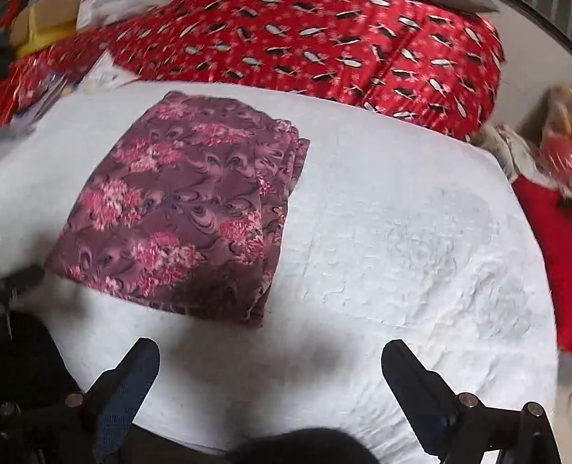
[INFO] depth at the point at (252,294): 19.1 cm
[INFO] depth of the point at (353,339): 20.9 cm
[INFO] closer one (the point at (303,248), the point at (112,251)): the point at (112,251)
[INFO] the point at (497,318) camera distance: 22.1 cm
